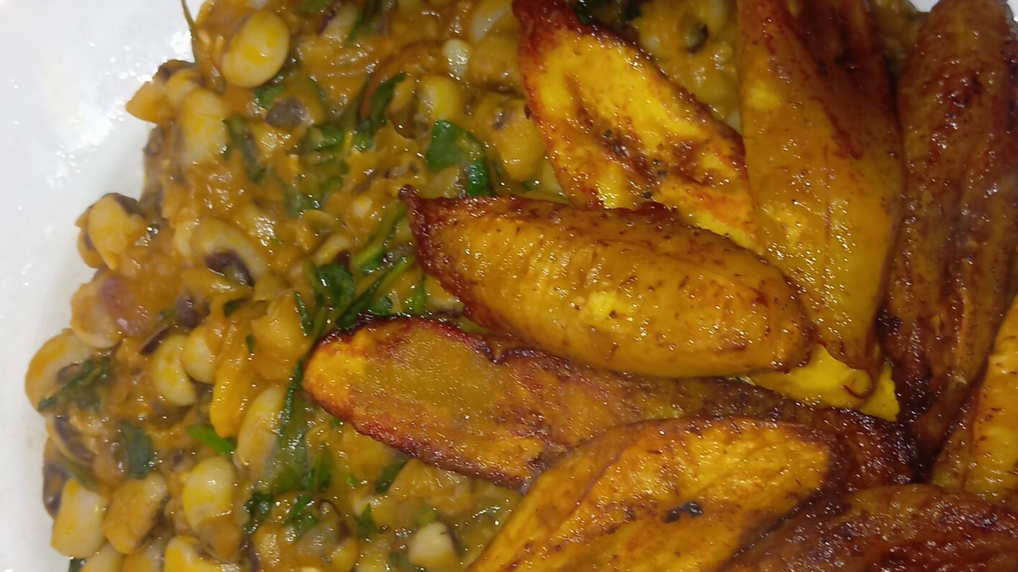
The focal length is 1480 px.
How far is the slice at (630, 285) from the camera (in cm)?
23.1
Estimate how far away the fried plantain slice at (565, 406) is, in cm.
24.0
